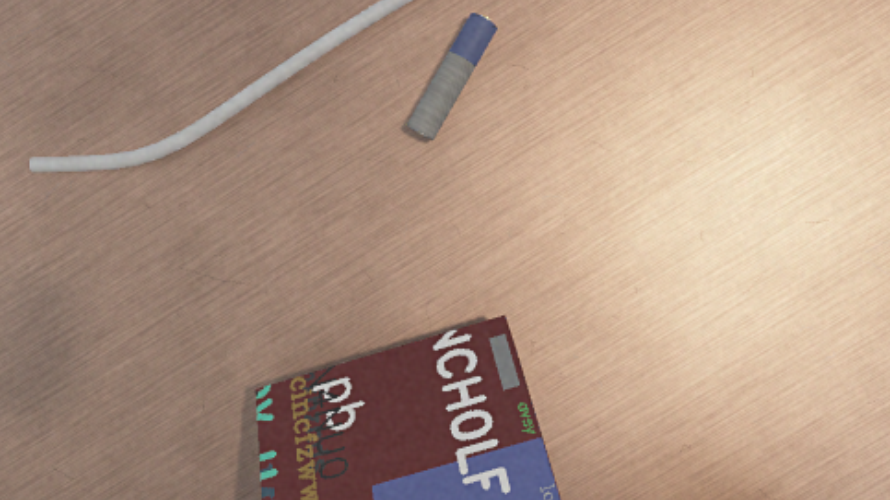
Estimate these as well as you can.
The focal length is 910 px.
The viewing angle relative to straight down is 3°.
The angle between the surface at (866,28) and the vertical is 90°.
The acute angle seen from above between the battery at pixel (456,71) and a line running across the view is 60°.
